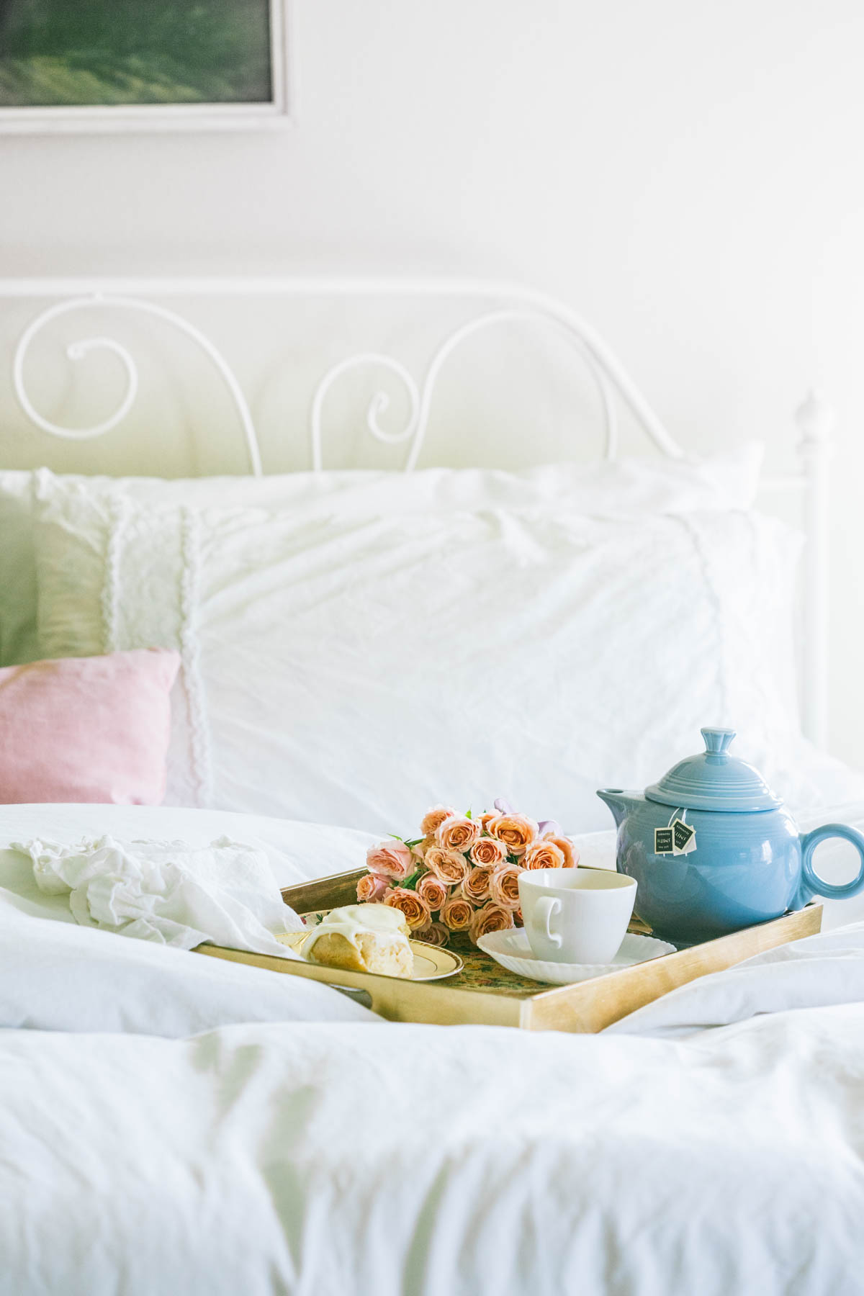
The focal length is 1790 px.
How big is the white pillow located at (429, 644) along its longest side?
84 cm

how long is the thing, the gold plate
14 cm

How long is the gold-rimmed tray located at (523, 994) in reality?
42 cm

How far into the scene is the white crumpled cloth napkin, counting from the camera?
131 cm

